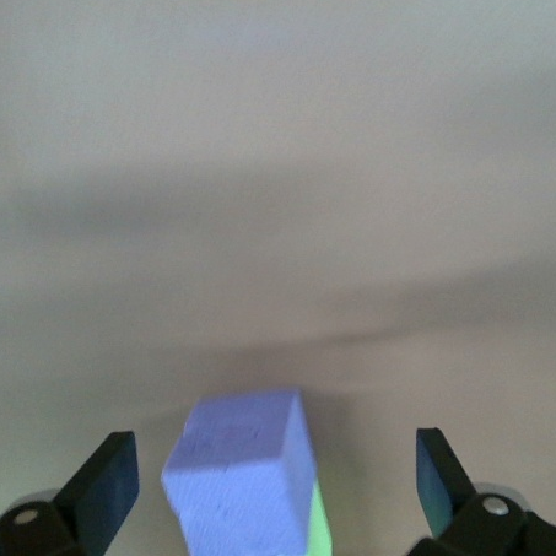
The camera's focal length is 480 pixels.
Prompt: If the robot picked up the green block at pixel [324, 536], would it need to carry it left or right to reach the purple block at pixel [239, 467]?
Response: left

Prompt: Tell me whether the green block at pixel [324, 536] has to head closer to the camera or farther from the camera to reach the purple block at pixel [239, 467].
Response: closer

